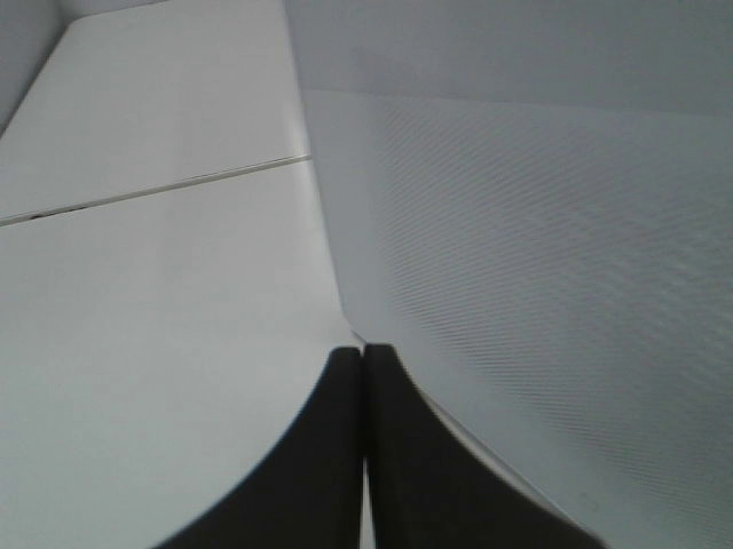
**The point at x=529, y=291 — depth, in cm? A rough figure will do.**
Around 21 centimetres.

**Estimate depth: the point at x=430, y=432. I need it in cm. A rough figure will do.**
Around 8 centimetres.

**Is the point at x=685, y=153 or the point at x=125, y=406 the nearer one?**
The point at x=685, y=153.

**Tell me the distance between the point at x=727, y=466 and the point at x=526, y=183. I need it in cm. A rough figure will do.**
Around 11 centimetres.

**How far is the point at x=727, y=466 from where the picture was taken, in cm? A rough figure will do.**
Around 17 centimetres.

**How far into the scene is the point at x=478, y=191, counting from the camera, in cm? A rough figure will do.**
Around 21 centimetres.

